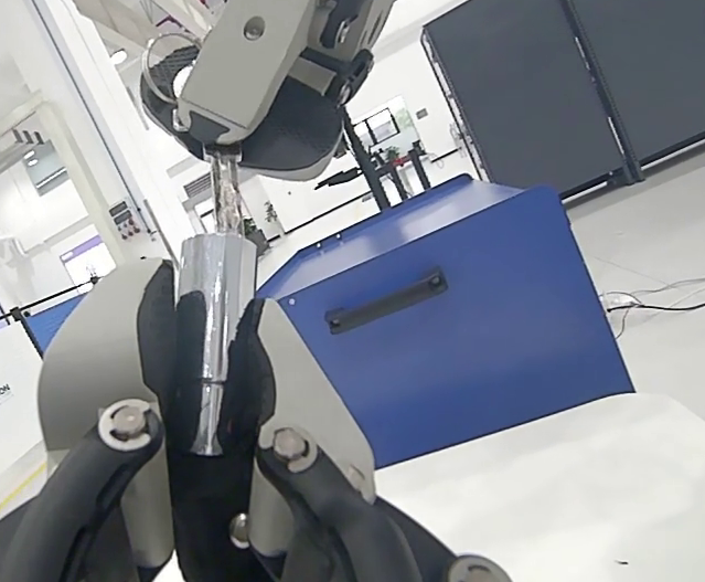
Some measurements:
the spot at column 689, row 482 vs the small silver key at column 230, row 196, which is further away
the spot at column 689, row 482
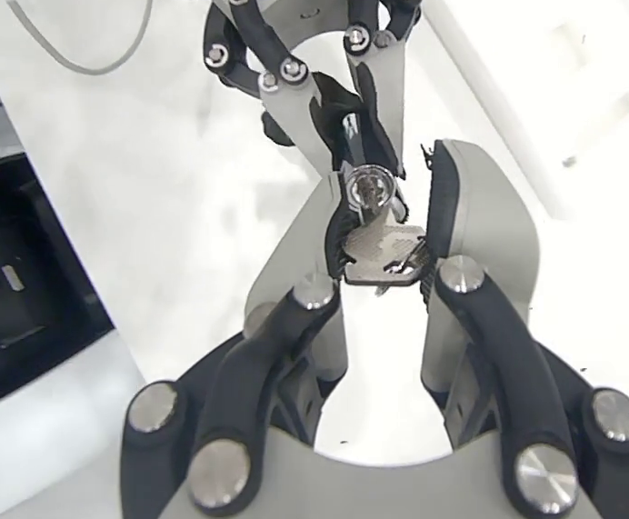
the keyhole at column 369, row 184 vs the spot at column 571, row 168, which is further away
the spot at column 571, row 168
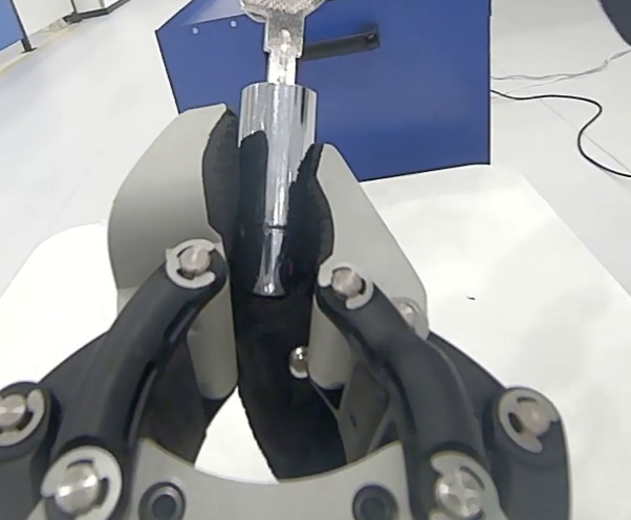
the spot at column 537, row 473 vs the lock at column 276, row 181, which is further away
the lock at column 276, row 181
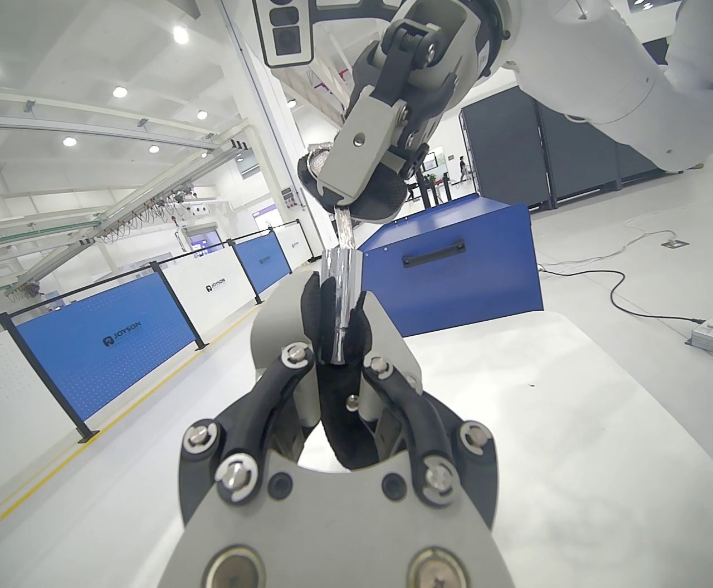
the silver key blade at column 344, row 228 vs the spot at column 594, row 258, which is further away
the spot at column 594, row 258
